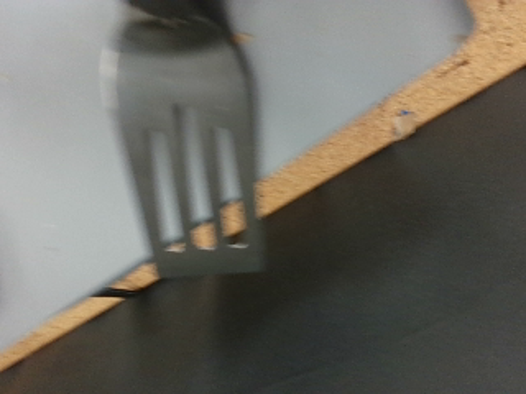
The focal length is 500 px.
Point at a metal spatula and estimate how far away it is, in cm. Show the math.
Location: (179, 63)
Edge pixels: (128, 148), (254, 137)
Size in the image = √((254 − 128)² + (148 − 137)²) = 126 px
Actual size ≈ 4.0 cm
Distance = focal length × actual size / size in the image = 500 × 4.0 / 126 = 15.9 cm
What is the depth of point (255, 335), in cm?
35.4
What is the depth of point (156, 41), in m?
0.143
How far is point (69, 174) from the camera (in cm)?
16.6
